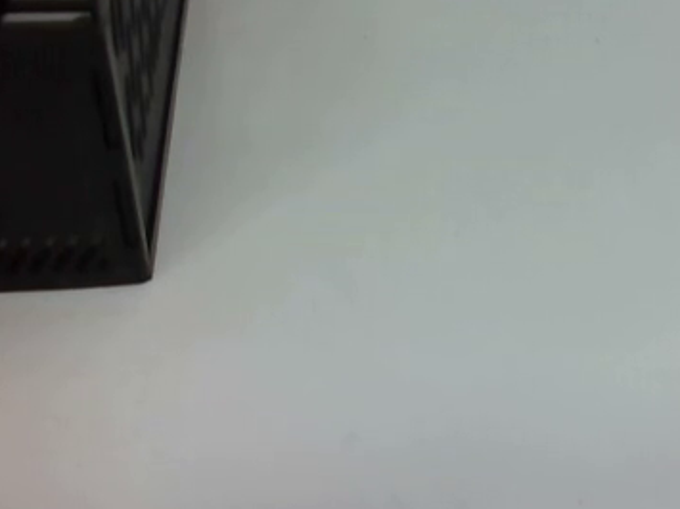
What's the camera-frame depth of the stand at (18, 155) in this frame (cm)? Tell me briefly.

That's 33.7cm.

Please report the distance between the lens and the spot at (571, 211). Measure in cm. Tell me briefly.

41.3cm.

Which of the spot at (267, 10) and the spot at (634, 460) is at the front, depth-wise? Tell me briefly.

Closer: the spot at (634, 460)

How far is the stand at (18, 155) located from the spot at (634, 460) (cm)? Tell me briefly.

I get 19.6cm.

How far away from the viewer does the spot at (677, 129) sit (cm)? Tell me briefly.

It's 44.9cm away.

